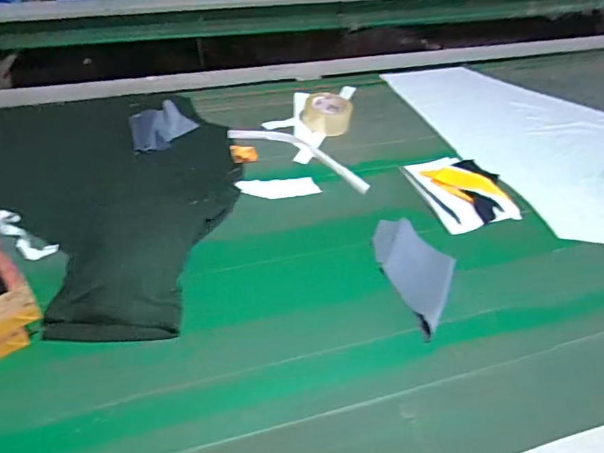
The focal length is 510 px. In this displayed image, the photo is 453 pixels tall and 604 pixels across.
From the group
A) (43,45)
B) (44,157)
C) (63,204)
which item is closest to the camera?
(63,204)

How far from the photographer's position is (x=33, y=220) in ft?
2.776

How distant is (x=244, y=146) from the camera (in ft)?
3.427

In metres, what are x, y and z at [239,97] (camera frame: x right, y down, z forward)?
(-0.148, -0.305, 1.205)

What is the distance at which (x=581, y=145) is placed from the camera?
1.126 meters

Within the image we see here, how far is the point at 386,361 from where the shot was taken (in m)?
0.727

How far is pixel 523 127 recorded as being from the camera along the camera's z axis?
1.197 metres

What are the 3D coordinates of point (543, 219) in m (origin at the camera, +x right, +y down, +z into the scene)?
(0.436, -0.013, 0.955)

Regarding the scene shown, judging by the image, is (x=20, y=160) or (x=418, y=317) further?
(x=20, y=160)

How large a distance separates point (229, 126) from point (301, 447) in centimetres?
71.1

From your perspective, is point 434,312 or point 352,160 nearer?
point 434,312

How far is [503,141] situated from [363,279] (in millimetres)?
546

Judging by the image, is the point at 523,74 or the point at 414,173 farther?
the point at 523,74

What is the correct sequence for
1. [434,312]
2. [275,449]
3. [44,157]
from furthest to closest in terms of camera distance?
1. [44,157]
2. [434,312]
3. [275,449]

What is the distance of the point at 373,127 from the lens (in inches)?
46.08

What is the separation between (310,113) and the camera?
44.86 inches

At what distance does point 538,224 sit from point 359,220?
1.052 feet

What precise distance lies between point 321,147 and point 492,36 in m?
1.640

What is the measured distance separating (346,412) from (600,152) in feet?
2.766

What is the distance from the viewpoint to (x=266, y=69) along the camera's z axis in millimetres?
1385

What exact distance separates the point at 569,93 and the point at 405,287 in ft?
3.133

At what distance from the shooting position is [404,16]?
209.9 cm

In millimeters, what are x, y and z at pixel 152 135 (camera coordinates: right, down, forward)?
(-309, -189, 1046)
